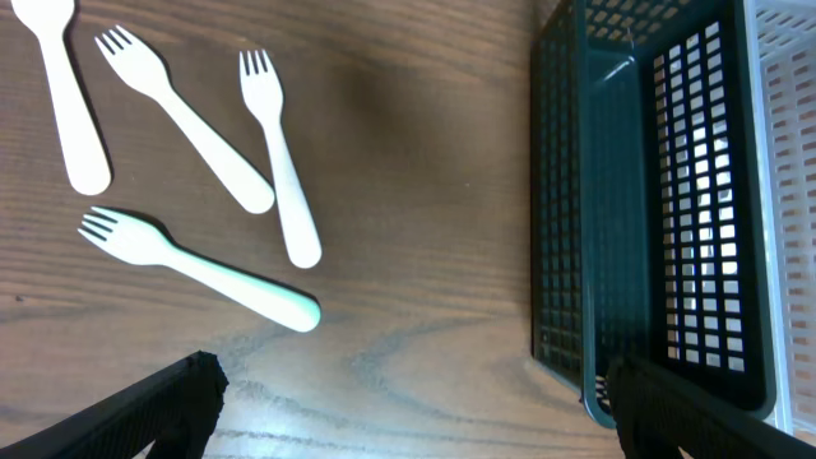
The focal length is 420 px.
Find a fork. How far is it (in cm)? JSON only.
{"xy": [123, 235], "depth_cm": 25.4}
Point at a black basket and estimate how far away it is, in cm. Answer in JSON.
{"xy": [650, 286], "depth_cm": 32.5}
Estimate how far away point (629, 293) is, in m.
0.324
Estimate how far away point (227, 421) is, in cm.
25.7
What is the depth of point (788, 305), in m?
0.345
